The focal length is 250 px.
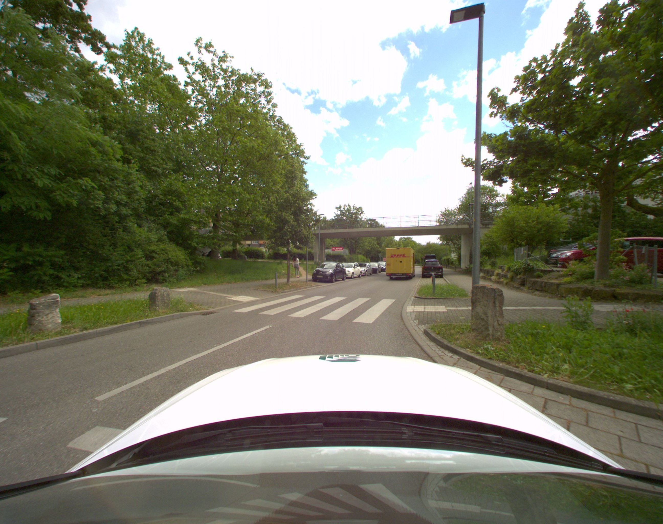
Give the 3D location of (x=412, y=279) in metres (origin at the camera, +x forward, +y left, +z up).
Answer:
(21.38, -6.63, -1.59)

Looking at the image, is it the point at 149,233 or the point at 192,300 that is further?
the point at 149,233

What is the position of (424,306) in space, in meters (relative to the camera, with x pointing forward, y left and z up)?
(7.52, -2.67, -1.39)

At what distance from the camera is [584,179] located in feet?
26.4

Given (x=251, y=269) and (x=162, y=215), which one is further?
(x=251, y=269)

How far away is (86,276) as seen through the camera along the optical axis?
9.79m

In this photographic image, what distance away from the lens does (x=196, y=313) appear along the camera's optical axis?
7188 millimetres

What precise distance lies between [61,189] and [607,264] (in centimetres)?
1696

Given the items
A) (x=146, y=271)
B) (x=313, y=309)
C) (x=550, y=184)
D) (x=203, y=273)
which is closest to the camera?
(x=313, y=309)

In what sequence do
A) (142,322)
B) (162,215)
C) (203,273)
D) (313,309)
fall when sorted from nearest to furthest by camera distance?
1. (142,322)
2. (313,309)
3. (162,215)
4. (203,273)

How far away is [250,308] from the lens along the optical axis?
309 inches

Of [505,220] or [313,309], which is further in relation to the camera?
[505,220]

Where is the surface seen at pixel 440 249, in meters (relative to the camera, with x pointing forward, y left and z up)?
(60.46, -25.31, 2.54)

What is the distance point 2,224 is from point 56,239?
13.9 feet

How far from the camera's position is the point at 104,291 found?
9.33 meters

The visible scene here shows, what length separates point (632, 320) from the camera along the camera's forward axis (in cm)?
396

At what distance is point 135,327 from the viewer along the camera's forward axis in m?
5.66

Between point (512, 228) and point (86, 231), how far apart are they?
23.4 metres

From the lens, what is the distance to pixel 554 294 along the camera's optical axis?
27.8ft

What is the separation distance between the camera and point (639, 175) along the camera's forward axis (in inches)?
275

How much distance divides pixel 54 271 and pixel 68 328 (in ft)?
18.2

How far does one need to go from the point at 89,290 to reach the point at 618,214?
3756cm

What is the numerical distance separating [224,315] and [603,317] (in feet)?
26.9
